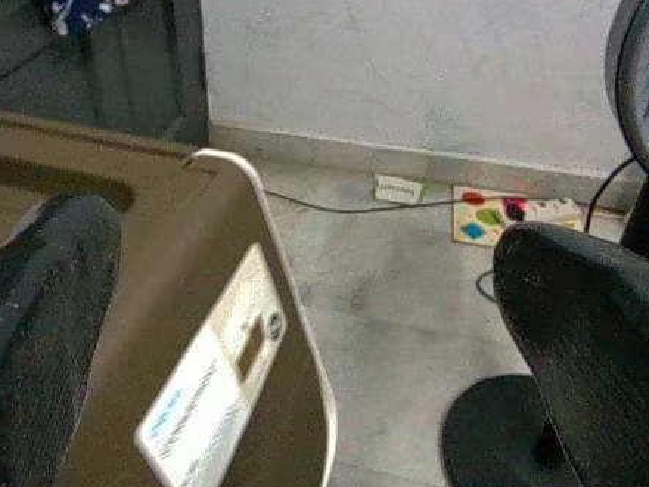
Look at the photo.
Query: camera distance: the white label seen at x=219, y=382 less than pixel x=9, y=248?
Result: No
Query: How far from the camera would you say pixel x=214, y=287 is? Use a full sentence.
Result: The depth of pixel x=214, y=287 is 23 centimetres.
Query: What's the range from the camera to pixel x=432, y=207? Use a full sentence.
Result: The z-distance from the camera to pixel x=432, y=207 is 135 centimetres.
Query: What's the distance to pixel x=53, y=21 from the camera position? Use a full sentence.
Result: Measured from the camera, pixel x=53, y=21 is 75 centimetres away.
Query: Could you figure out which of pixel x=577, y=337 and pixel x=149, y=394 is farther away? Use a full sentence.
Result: Comparing pixel x=577, y=337 with pixel x=149, y=394, the object at greater depth is pixel x=149, y=394.
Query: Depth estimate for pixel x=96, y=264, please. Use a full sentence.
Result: The distance between the lens and pixel x=96, y=264 is 9 centimetres.
